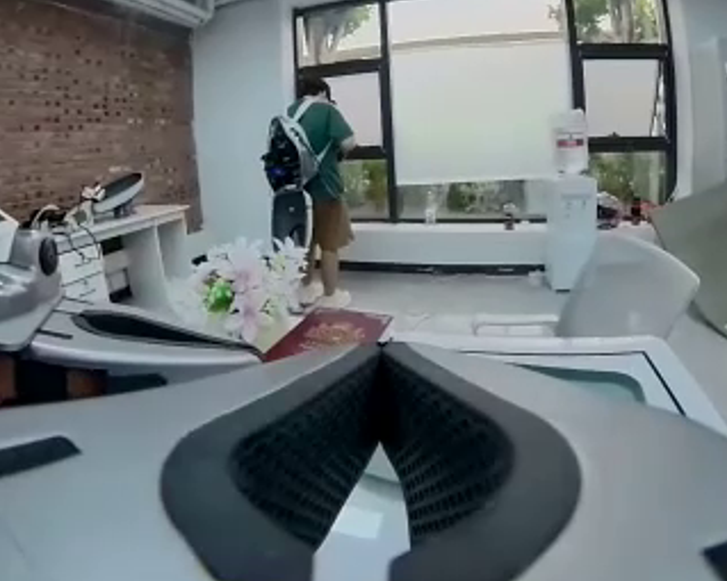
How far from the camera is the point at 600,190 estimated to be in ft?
8.681

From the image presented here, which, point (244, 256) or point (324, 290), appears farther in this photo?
point (324, 290)

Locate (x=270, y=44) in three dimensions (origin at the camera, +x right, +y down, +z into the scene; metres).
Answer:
(-0.962, -2.286, 2.682)

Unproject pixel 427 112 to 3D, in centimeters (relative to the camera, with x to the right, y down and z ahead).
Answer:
(57.8, -158.6, 278.1)

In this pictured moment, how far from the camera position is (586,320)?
0.942 meters

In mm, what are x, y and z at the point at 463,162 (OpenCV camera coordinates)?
(914, -1124, 2873)

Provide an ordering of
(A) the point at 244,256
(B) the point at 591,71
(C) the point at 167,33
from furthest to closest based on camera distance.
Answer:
(C) the point at 167,33, (B) the point at 591,71, (A) the point at 244,256

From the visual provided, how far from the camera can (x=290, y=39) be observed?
8.973 feet

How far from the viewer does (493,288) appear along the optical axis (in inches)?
105.41

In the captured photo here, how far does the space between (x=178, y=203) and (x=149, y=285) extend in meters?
1.056

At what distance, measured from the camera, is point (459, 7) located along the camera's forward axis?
7.501 feet

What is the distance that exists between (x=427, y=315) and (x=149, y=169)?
9.311 ft

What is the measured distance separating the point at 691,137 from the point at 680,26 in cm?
97.8

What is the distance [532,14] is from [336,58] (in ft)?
6.334

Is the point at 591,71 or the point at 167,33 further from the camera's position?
the point at 167,33

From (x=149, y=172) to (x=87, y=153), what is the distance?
674 millimetres

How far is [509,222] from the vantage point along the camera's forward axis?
9.080ft

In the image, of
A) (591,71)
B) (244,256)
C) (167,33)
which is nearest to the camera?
(244,256)

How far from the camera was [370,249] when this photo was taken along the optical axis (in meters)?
3.099

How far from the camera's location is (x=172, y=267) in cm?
292.3

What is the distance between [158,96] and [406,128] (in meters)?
2.491

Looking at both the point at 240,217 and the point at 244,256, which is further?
the point at 240,217

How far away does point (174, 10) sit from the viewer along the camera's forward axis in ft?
7.415
